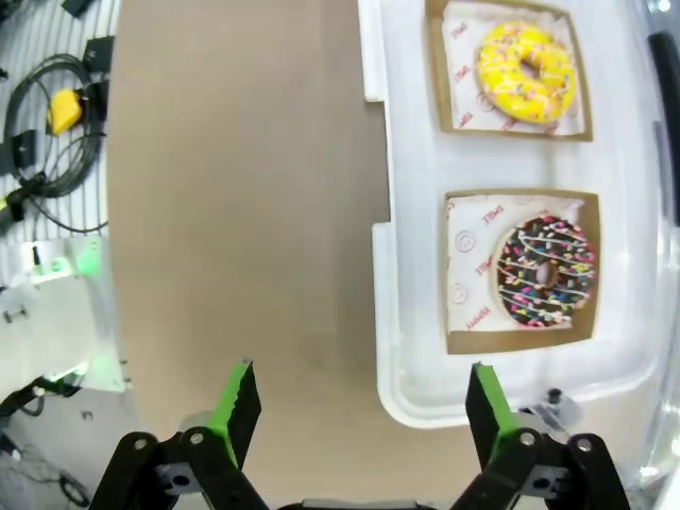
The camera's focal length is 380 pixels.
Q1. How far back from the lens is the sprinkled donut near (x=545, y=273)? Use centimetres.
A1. ~28.5cm

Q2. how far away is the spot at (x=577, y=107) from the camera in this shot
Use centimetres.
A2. ~27.8cm

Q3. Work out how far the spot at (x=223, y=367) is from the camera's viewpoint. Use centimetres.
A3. ~35.4cm

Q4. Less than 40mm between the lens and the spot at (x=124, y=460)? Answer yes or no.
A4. No

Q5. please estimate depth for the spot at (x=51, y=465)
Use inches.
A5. ~58.0in

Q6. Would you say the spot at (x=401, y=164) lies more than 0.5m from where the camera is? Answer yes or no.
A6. No

